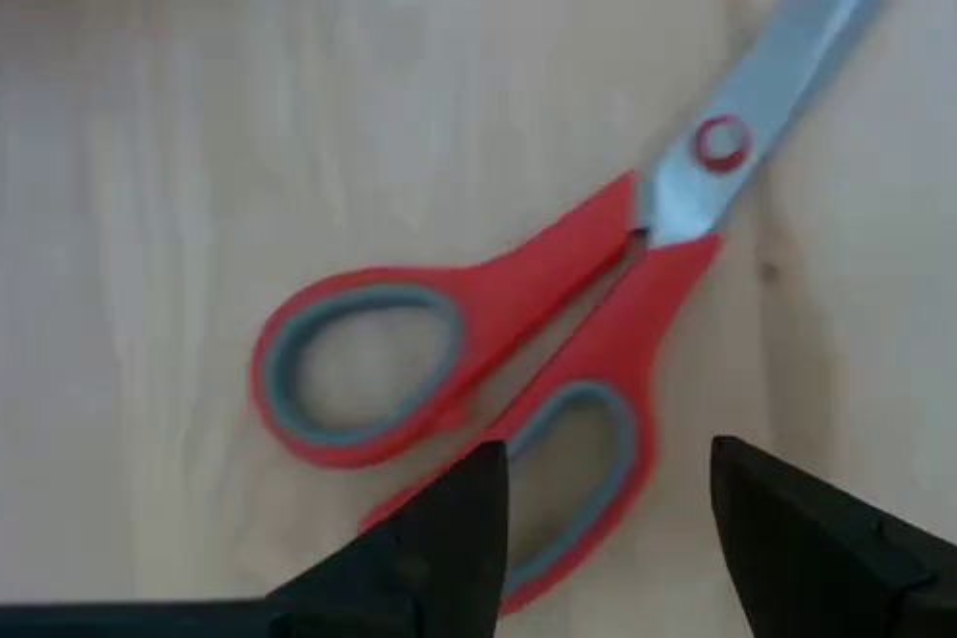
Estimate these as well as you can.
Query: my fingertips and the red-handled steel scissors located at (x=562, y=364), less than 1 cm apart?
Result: nope
